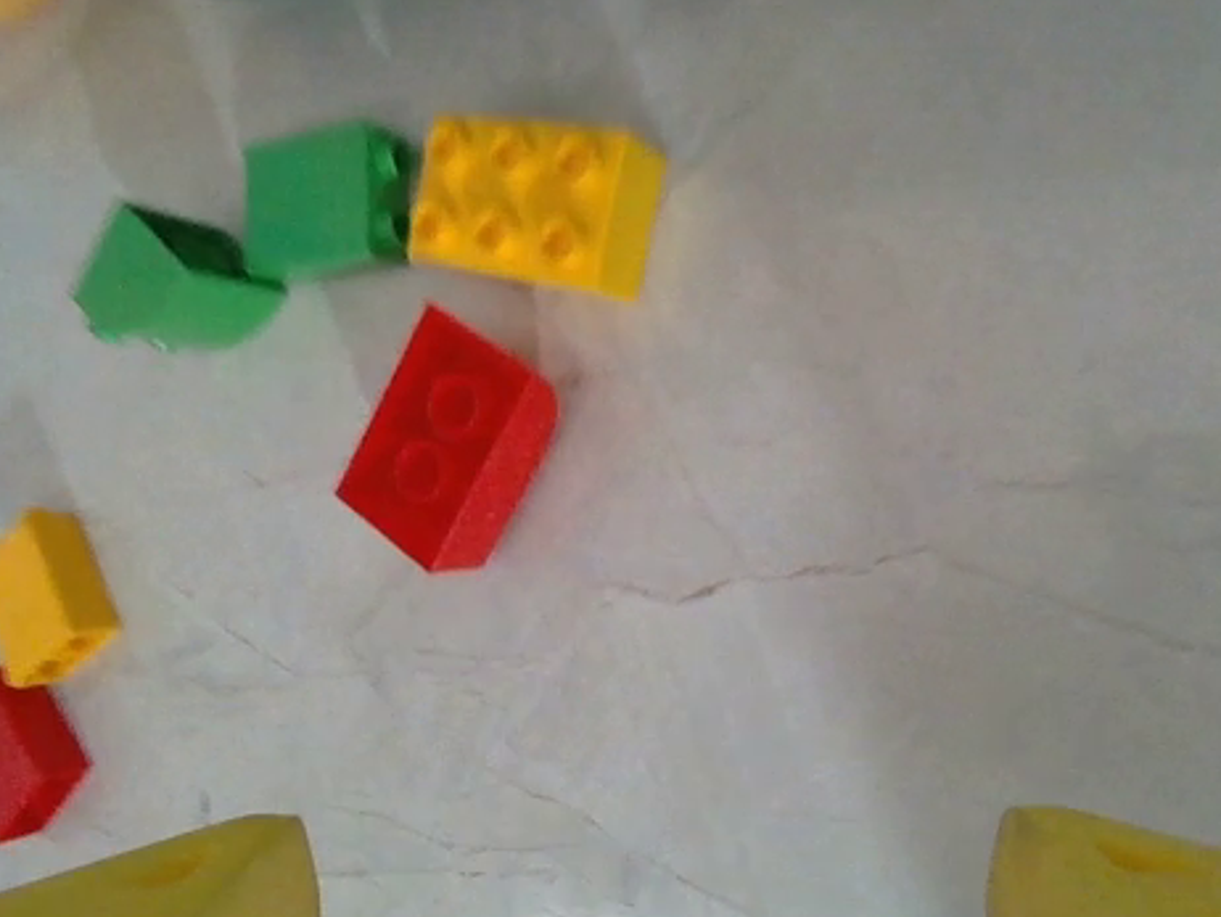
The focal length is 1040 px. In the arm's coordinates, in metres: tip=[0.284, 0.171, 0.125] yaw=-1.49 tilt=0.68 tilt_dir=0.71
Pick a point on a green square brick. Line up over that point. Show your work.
Green square brick: at (331, 186)
Where the gripper would land: (907, 698)
Gap right in the picture ≈ -0.122 m
Gap up in the picture ≈ 0.112 m
Picture right, in the arm's axes = (cos(yaw), sin(yaw)) = (cos(-1.49), sin(-1.49)) = (0.081, -0.997)
Picture up, in the arm's axes = (-sin(yaw), cos(yaw)) = (0.997, 0.081)
Move = gap right · picture right + gap up · picture up = -0.122 · (0.081, -0.997) + 0.112 · (0.997, 0.081) = (0.102, 0.131) m
Target = tip + move = (0.284, 0.171) + (0.102, 0.131) = (0.386, 0.302) m
Distance to move = √(0.102² + 0.131²) = 0.166 m
Lined up to begin with (within 0.02 m)? 0.166 ≥ 0.02, so no
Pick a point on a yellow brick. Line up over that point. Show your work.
Yellow brick: at (548, 204)
Where the gripper would land: (907, 698)
Gap right in the picture ≈ -0.062 m
Gap up in the picture ≈ 0.097 m
Picture right, in the arm's axes = (cos(yaw), sin(yaw)) = (cos(-1.49), sin(-1.49)) = (0.081, -0.997)
Picture up, in the arm's axes = (-sin(yaw), cos(yaw)) = (0.997, 0.081)
Move = gap right · picture right + gap up · picture up = -0.062 · (0.081, -0.997) + 0.097 · (0.997, 0.081) = (0.092, 0.070) m
Target = tip + move = (0.284, 0.171) + (0.092, 0.070) = (0.376, 0.241) m
Distance to move = √(0.092² + 0.070²) = 0.116 m
Lined up to begin with (within 0.02 m)? 0.116 ≥ 0.02, so no
